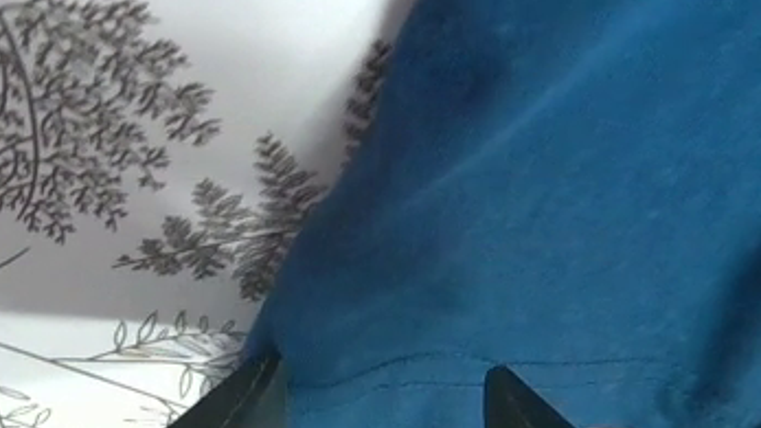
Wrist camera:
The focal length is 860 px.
**Question:** Along the approach axis only, how far from the fingertips to the blue cloth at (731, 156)? Tell me briefly.
**Answer:** 24 mm more.

**Question:** Does the blue cloth lie left or right of the jaws? Tell me briefly.
**Answer:** It's right for the blue cloth.

